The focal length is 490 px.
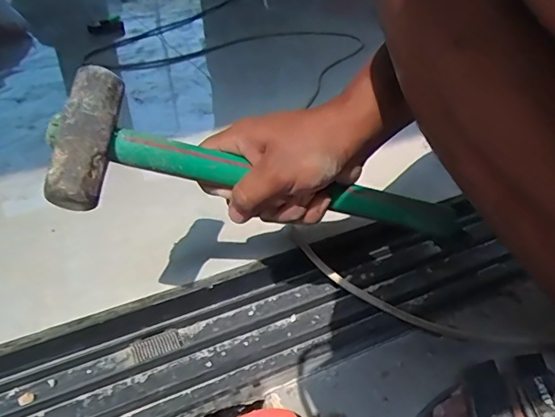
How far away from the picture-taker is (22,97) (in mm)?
1008

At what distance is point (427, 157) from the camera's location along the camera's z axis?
64.4 cm

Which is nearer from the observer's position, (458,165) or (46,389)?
(458,165)

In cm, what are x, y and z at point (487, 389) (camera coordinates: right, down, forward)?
(16.2, 14.0, 37.7)

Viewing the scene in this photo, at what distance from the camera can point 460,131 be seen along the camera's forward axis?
10.38 inches

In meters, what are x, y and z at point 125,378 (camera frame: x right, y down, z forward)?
(-0.131, 0.146, 0.421)

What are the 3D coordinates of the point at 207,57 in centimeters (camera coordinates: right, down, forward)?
(-17.3, -37.3, 120.9)

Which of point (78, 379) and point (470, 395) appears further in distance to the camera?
point (78, 379)

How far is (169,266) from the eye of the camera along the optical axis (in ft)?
1.631

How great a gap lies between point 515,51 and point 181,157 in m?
0.216

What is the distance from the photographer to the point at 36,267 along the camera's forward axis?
0.511 meters

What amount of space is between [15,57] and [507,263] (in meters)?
1.755

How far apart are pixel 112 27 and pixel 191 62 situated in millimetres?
561

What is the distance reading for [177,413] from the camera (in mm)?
396

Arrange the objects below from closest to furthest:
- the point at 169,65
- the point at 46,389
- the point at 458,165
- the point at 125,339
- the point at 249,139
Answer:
1. the point at 458,165
2. the point at 249,139
3. the point at 46,389
4. the point at 125,339
5. the point at 169,65

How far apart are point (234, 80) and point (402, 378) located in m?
0.842

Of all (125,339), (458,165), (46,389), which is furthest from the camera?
(125,339)

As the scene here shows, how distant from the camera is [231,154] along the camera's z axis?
354 millimetres

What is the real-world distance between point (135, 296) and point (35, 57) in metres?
1.037

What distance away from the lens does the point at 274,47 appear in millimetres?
1233

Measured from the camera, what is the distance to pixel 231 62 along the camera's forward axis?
3.868 feet

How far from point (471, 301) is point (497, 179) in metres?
0.269

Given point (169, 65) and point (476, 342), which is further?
point (169, 65)
